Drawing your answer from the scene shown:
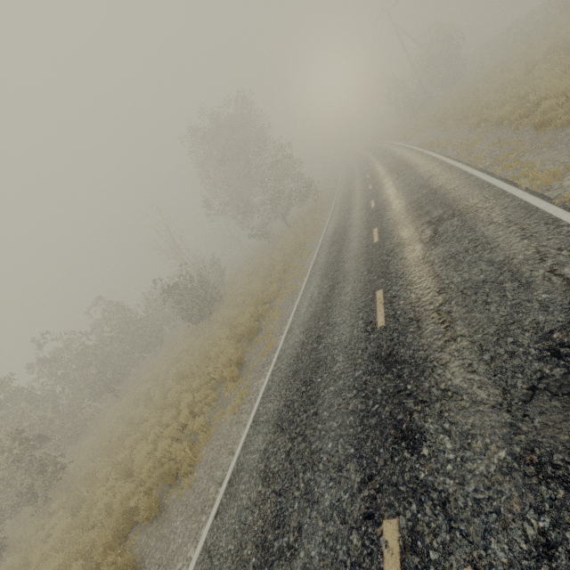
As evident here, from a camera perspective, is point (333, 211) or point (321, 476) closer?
point (321, 476)

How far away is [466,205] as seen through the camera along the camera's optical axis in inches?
311

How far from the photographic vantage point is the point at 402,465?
3.49 meters

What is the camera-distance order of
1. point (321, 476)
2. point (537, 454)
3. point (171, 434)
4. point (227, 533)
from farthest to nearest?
point (171, 434), point (227, 533), point (321, 476), point (537, 454)

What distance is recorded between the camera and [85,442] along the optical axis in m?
17.4

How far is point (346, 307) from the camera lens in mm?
7773

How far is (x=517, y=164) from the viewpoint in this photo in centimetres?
804

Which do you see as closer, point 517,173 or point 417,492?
point 417,492

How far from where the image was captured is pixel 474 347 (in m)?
4.12

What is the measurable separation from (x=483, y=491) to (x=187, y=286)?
21.6 meters

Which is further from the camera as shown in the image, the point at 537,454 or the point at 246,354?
the point at 246,354

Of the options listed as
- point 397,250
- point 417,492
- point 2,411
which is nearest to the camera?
point 417,492

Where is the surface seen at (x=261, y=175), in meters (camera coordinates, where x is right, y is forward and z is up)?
(-2.32, 27.97, 10.79)

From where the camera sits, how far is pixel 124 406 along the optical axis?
17.2 m

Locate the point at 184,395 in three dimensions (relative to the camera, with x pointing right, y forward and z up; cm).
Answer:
(-380, 1080, -420)

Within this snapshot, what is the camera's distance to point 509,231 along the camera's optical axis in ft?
18.9

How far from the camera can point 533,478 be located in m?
2.62

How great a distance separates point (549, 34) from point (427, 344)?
26.0 m

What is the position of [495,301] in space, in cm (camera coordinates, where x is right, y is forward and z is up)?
(336, 455, -26)

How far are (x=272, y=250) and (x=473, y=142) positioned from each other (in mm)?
17473

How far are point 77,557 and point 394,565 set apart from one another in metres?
8.39

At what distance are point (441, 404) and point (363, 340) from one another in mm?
2345
